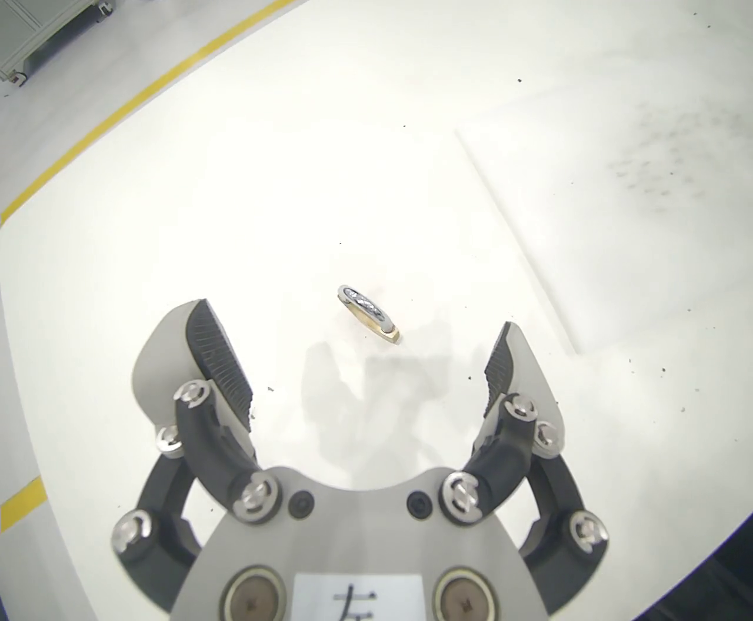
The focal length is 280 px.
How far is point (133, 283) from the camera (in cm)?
24.9
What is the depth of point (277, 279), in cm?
23.0
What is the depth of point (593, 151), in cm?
21.0
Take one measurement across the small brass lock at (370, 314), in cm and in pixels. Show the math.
Actual size ≈ 5.5 cm
Edge pixels: (339, 288), (398, 338)
Size in the image = √((398 - 339)² + (338 - 288)²) = 77 px
